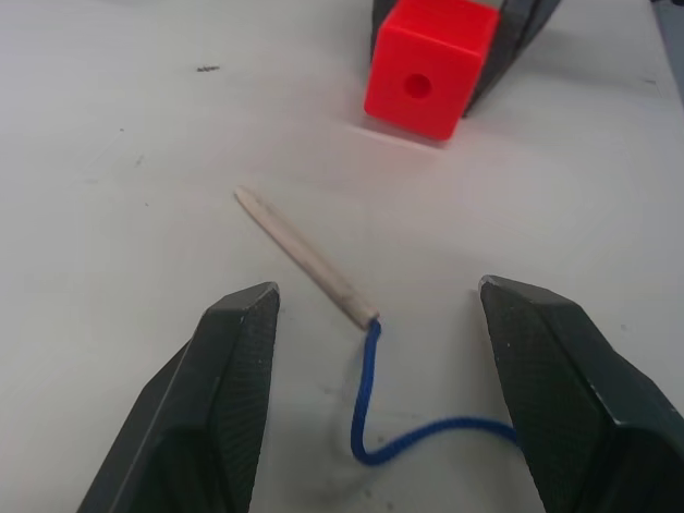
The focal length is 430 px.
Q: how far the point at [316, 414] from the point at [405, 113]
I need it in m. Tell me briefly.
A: Estimated: 0.088 meters.
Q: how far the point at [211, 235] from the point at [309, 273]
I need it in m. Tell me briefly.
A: Estimated: 0.029 meters.
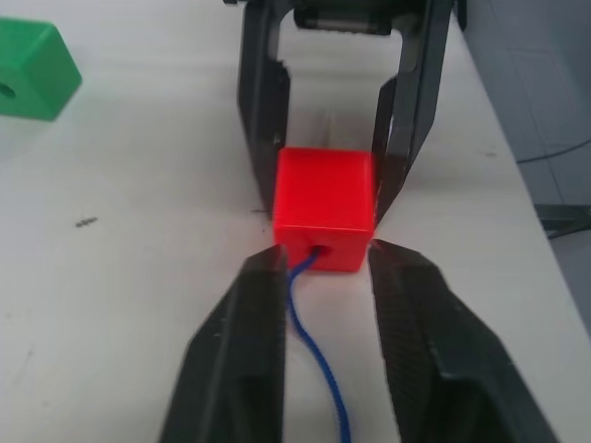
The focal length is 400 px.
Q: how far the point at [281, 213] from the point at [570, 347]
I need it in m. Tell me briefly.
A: Estimated: 0.101 meters.
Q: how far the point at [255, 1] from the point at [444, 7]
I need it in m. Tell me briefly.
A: Estimated: 0.058 meters.
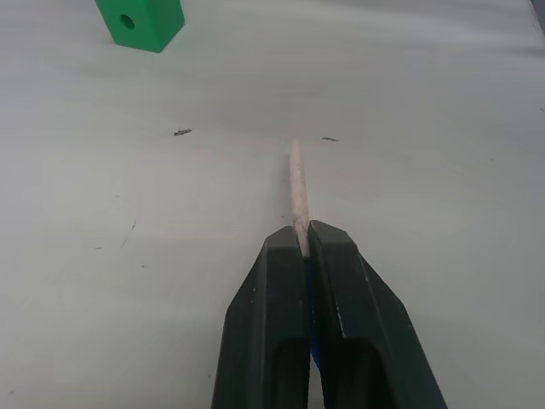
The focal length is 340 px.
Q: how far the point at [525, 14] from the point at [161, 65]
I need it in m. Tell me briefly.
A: Estimated: 0.208 meters.
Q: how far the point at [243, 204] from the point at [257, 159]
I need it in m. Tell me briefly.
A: Estimated: 0.021 meters.
